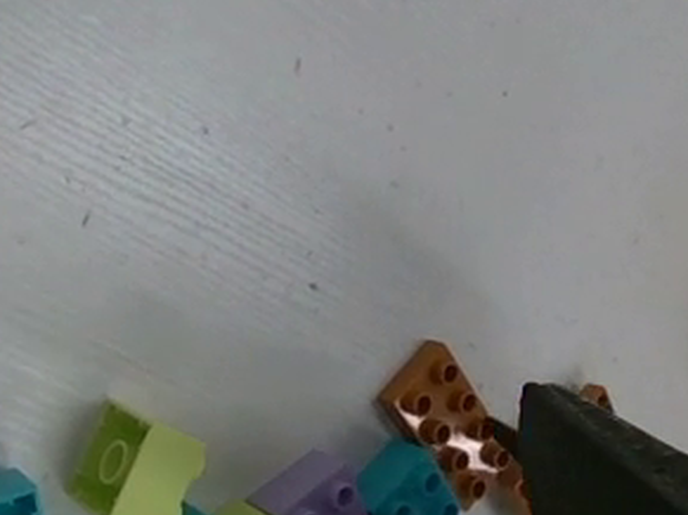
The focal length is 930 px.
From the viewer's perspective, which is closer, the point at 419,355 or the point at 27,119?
the point at 27,119

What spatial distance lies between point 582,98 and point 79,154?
0.217 m

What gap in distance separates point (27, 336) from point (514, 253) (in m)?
0.197

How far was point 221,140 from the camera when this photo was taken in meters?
0.288

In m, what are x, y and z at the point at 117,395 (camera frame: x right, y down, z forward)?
(-0.069, 0.042, 0.275)

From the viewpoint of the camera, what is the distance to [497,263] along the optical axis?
368 millimetres

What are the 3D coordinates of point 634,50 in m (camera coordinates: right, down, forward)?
(0.122, -0.087, 0.405)

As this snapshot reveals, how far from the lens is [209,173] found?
0.942 feet

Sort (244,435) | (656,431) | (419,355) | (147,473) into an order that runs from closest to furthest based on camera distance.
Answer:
1. (147,473)
2. (244,435)
3. (419,355)
4. (656,431)

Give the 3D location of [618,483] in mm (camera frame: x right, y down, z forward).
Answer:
(32, 26, 109)

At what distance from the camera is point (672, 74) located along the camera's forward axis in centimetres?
42.3

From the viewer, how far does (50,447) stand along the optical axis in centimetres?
26.3

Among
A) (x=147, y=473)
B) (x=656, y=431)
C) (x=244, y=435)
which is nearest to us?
(x=147, y=473)

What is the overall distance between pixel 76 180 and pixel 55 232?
0.016 metres

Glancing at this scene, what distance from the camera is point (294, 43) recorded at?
0.302 metres

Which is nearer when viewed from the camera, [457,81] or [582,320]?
[457,81]

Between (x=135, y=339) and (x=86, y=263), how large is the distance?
0.029 meters

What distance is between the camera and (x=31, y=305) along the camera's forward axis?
25.6cm

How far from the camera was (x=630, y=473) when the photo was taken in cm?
10.6

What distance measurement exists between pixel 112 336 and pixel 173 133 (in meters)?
0.064

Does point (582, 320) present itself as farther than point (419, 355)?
Yes

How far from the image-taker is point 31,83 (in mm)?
251

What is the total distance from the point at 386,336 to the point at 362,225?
42mm
